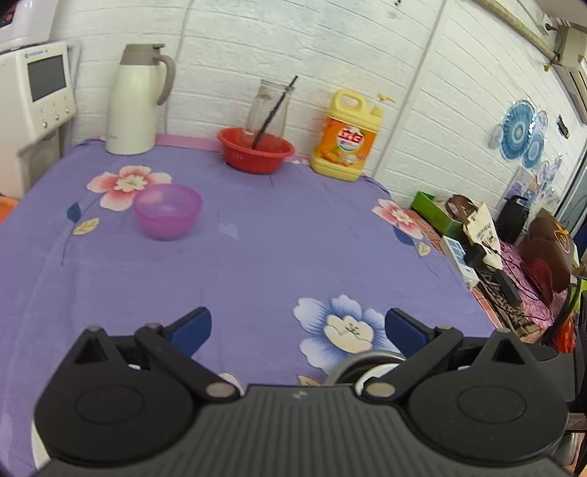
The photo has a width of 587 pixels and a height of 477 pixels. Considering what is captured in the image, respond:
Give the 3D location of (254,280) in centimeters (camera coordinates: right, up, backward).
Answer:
(-6.1, -4.6, -33.8)

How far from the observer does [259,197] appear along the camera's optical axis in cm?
50.5

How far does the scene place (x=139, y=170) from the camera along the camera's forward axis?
455 mm

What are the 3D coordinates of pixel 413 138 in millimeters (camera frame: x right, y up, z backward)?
(369, 351, -817)

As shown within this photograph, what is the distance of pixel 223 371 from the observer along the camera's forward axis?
0.754 ft

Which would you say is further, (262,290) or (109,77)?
(109,77)

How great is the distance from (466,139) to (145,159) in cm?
105.7

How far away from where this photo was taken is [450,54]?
2.070 ft

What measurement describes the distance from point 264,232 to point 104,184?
309 millimetres

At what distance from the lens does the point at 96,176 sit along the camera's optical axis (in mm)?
394

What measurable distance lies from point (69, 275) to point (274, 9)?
689mm

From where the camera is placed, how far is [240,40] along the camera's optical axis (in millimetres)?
520

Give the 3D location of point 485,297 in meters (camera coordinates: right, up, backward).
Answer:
(0.520, -0.152, -0.646)

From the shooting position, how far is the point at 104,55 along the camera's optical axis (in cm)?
41.9

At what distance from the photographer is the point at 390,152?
2.716 feet

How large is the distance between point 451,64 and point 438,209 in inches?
20.34

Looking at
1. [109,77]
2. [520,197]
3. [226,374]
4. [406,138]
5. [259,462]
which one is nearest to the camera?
[259,462]

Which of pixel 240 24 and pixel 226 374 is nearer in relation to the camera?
pixel 226 374

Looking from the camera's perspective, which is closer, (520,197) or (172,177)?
(172,177)

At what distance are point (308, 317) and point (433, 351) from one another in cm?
25.1

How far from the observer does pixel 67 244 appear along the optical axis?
0.865 feet

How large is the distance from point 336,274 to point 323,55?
1.872 ft

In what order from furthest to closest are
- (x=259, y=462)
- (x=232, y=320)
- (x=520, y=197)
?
(x=520, y=197), (x=232, y=320), (x=259, y=462)
